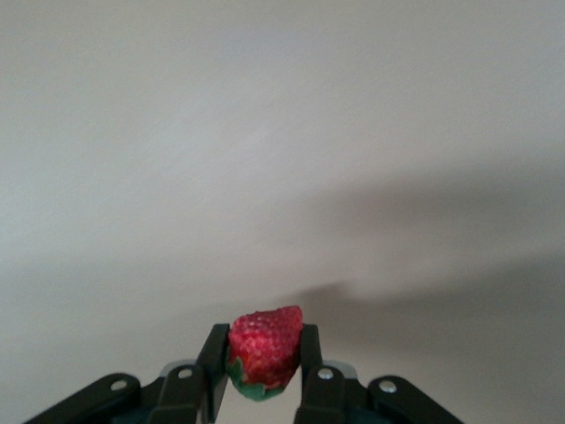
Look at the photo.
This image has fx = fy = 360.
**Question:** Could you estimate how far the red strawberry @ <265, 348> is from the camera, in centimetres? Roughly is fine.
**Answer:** It's roughly 13 cm from the lens.

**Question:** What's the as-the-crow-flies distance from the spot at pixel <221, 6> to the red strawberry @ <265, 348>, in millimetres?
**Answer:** Just about 172 mm.

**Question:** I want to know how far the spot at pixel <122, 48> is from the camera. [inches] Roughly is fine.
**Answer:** Maybe 8 in.

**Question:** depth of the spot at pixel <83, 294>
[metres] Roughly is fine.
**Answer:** Estimated at 0.23 m.

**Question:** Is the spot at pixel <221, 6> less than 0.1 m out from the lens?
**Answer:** No.

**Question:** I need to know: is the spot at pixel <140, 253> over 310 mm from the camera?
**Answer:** No.

